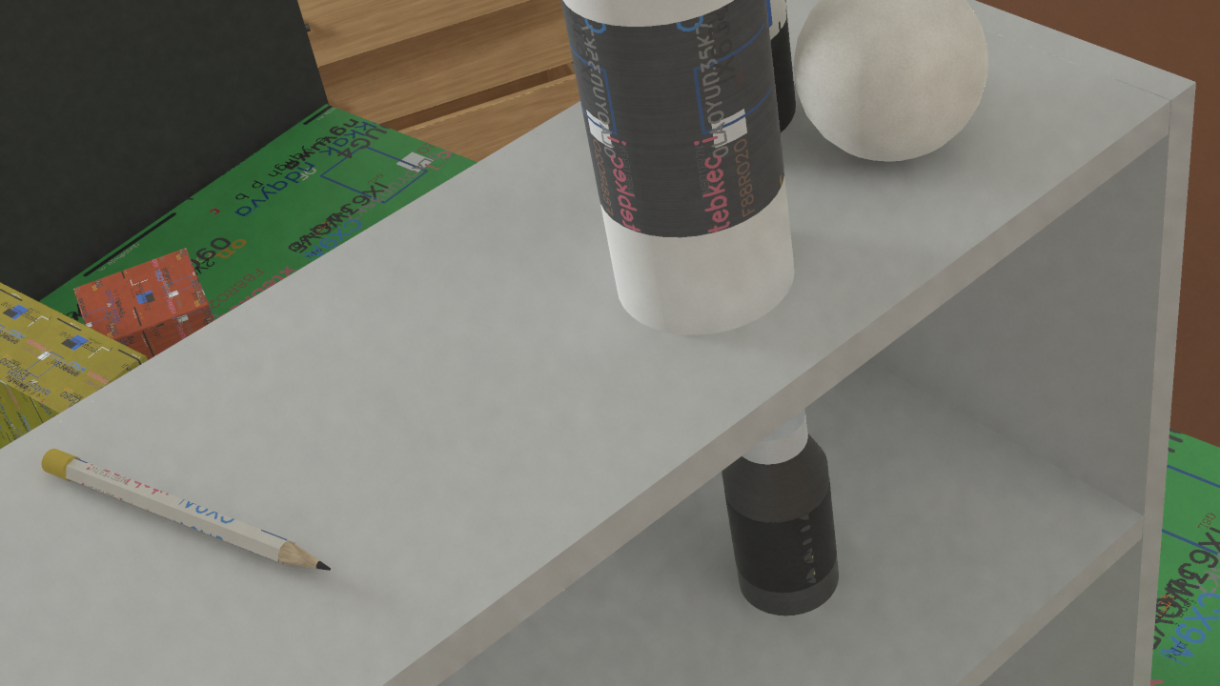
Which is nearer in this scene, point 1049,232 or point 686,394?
point 686,394

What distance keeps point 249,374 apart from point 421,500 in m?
0.094

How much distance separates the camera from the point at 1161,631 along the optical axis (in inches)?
39.15

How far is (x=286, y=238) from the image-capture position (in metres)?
1.423

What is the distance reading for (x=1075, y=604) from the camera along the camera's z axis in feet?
2.746

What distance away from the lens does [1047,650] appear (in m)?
0.878

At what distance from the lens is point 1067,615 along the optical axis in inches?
33.35

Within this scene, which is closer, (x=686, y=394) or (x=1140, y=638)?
(x=686, y=394)

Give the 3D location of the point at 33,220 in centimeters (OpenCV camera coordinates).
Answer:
(-46.1, -9.8, 139.6)

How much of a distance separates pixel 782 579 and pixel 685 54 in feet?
0.992

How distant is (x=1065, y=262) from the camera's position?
712mm

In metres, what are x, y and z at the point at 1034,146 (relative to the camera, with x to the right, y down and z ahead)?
(0.149, -0.069, 0.614)

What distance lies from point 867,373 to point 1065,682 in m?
0.189

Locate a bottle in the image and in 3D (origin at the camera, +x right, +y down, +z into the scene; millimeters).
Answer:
(782,522), at (70, 73, 711)

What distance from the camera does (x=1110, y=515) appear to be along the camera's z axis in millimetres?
763

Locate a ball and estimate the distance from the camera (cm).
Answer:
(890, 73), 57.5 cm

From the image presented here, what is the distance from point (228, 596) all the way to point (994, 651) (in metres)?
0.347

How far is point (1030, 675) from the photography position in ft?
2.963

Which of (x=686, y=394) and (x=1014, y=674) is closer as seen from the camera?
(x=686, y=394)
